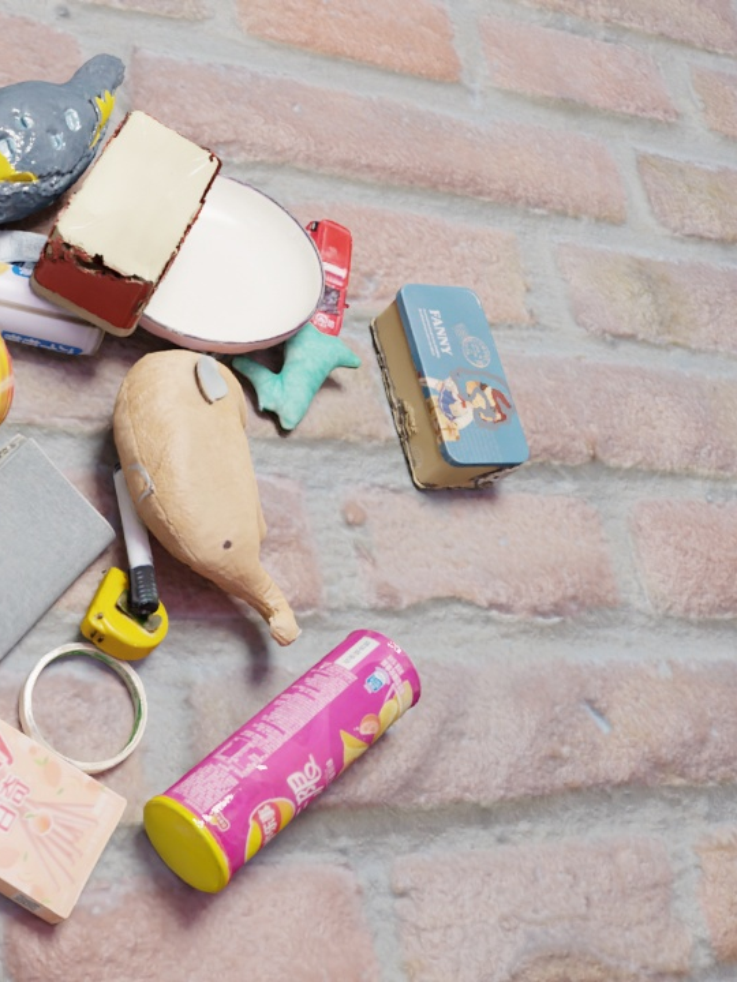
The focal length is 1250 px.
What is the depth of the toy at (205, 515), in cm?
88.3
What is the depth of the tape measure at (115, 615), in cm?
84.9
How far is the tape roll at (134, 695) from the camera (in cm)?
82.5
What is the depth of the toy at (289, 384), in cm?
99.5
